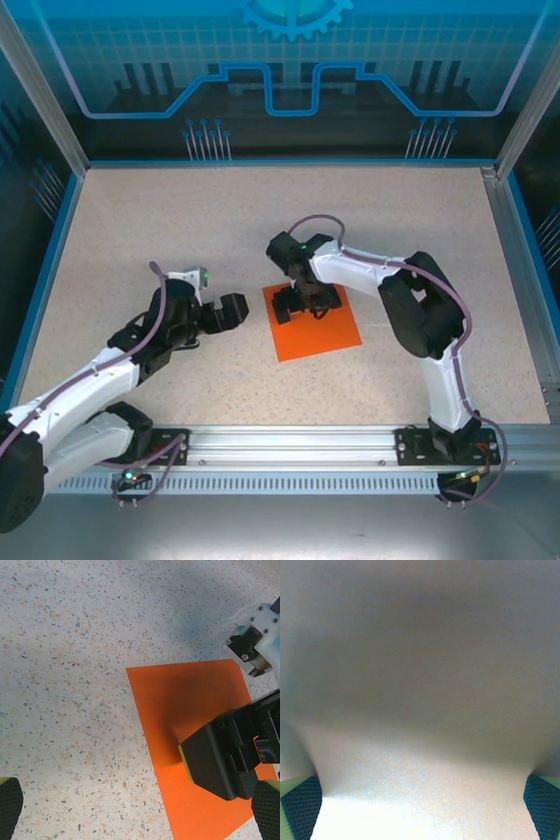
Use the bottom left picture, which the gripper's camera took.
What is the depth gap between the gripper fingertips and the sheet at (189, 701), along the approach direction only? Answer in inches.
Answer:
Around 6.8 inches
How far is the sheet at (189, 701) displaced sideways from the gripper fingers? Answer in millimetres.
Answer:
Right 58 millimetres
